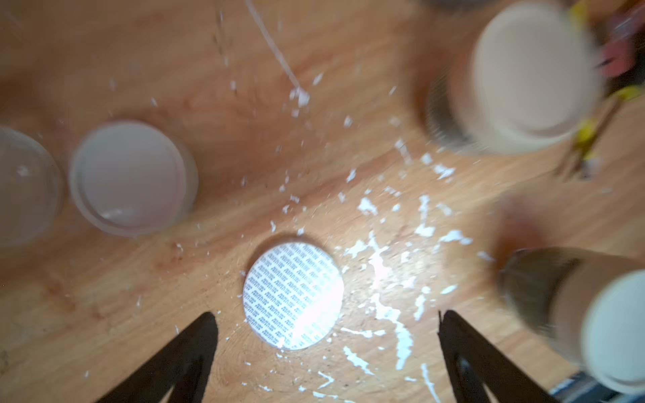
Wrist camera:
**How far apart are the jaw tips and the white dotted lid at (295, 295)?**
That's about 10.2cm.

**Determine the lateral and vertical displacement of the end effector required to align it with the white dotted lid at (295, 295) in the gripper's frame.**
Go 2.6cm left and 6.8cm down.

